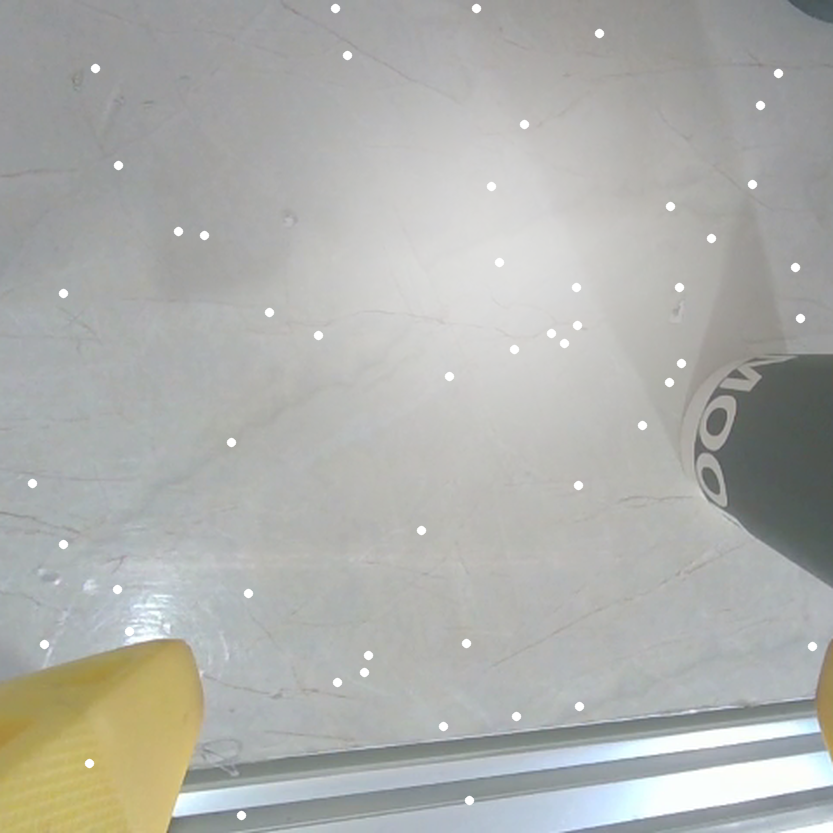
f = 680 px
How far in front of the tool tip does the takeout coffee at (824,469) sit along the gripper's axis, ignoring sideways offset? about 9 cm
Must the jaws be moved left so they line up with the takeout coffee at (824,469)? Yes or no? no
